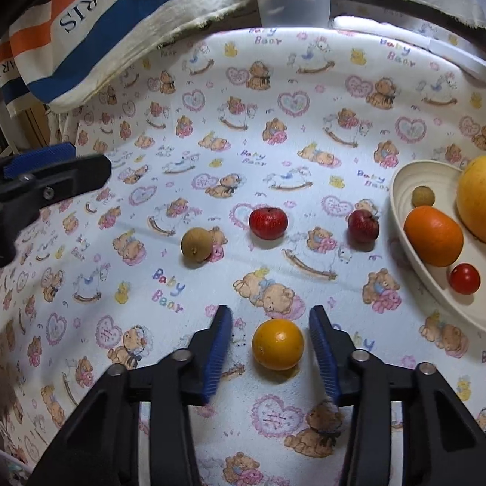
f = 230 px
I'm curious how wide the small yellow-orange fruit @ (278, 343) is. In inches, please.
1.1 inches.
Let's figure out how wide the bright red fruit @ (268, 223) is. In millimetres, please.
28 millimetres.
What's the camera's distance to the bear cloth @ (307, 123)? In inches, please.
9.0 inches.
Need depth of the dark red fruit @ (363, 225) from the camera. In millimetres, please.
153 millimetres.
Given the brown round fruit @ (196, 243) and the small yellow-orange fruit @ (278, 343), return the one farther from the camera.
The brown round fruit.
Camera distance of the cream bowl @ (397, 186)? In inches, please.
7.0 inches.
